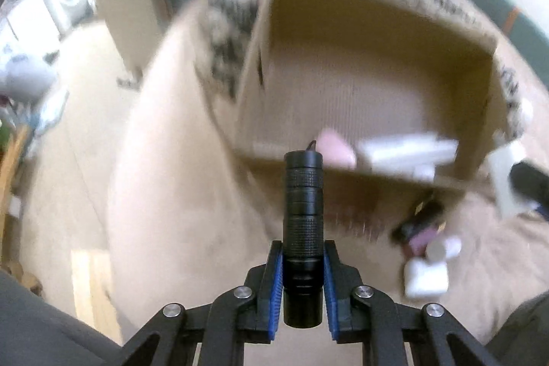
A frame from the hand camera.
Considering only the image's vertical axis, the way the black tube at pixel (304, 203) lies from the cardboard box at pixel (358, 64) is down.
Compared with the cardboard box at pixel (358, 64), the black tube is, in distance from the camera, closer.
